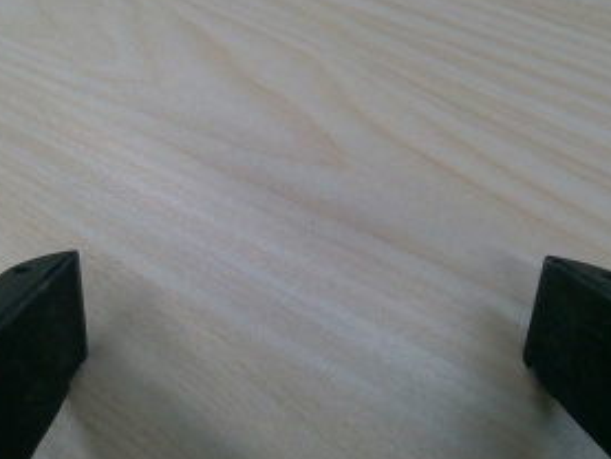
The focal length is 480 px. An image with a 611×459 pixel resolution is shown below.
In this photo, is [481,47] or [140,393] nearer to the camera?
[140,393]

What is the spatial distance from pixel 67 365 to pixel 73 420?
0.02m

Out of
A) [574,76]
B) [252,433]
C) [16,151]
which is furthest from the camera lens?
[574,76]

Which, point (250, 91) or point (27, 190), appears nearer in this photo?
point (27, 190)

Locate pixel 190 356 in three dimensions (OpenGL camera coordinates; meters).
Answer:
(-0.024, -0.026, -0.096)

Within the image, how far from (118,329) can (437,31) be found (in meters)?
0.12

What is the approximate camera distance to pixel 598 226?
0.12m

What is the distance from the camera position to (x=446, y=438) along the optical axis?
9.4 centimetres

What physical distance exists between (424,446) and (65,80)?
0.13m

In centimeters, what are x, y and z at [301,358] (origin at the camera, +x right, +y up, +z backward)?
(-0.1, -2.6, -9.8)

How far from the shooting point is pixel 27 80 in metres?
0.13

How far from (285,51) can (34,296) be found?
103 millimetres

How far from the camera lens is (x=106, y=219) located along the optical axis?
109 millimetres

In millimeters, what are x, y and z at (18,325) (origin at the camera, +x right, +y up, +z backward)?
(-38, -13, -59)

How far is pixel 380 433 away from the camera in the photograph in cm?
9.3

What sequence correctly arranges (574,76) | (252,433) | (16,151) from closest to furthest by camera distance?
1. (252,433)
2. (16,151)
3. (574,76)

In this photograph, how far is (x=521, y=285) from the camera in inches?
4.35

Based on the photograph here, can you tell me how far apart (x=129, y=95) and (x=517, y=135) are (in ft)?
0.34

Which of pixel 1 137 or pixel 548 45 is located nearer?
pixel 1 137

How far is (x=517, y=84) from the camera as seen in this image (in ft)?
0.46

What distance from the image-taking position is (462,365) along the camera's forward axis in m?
0.10

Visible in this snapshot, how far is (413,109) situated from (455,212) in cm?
3.2

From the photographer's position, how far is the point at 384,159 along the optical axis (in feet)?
0.41
